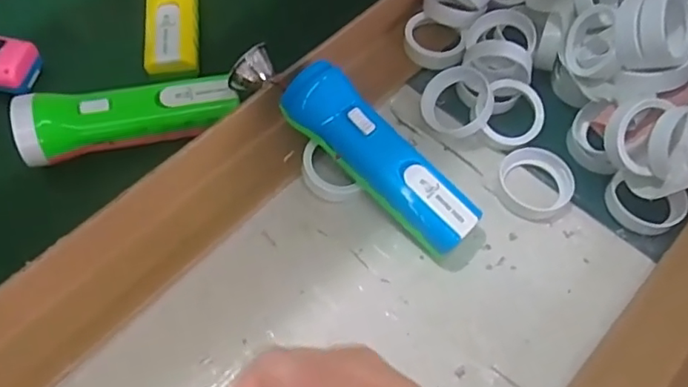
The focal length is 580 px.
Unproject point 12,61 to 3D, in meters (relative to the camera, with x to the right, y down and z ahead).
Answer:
(-0.264, -0.105, 0.463)

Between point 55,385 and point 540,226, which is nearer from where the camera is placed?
point 55,385

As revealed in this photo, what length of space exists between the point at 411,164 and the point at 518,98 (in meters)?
0.132

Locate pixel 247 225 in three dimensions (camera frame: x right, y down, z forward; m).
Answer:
(-0.069, 0.023, 0.416)

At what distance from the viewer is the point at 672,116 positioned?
15.00 inches

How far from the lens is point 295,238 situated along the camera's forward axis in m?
0.412

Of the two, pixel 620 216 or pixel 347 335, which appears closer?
pixel 347 335

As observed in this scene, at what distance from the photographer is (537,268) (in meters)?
0.405

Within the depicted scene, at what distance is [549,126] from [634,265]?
0.119 meters

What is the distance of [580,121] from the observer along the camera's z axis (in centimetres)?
44.9

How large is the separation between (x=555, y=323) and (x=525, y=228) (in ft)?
0.226

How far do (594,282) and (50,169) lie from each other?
410 millimetres

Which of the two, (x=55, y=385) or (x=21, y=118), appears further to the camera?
(x=21, y=118)

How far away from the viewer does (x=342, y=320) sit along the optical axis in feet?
1.265

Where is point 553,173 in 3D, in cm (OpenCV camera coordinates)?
(15.8, -1.5, 43.8)

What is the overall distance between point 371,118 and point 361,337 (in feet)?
0.484

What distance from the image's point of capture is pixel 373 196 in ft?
1.334

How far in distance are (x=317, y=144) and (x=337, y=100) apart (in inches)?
1.44

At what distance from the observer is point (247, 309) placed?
385 mm

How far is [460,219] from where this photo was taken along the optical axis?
38.6cm

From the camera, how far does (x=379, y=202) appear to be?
0.404 meters
